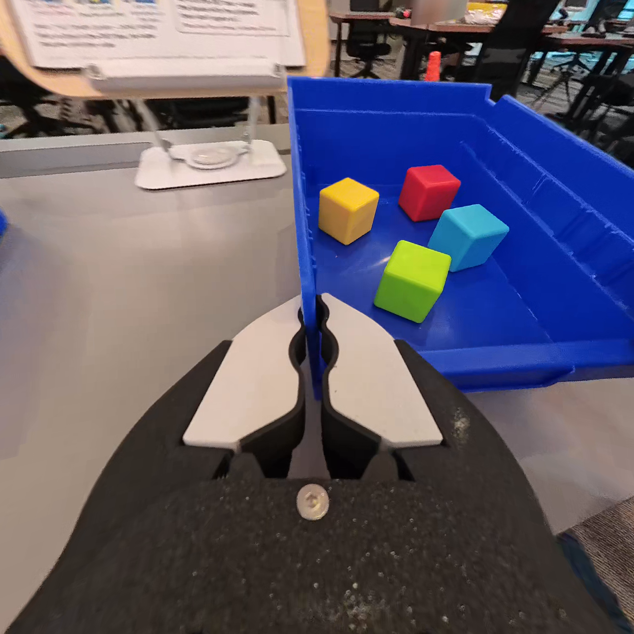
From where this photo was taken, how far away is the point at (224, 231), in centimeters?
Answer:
32.9
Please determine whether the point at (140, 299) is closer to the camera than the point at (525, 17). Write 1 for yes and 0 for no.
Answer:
1
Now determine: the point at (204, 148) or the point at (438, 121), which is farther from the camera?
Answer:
point at (204, 148)
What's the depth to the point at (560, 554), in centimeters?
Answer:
4.6
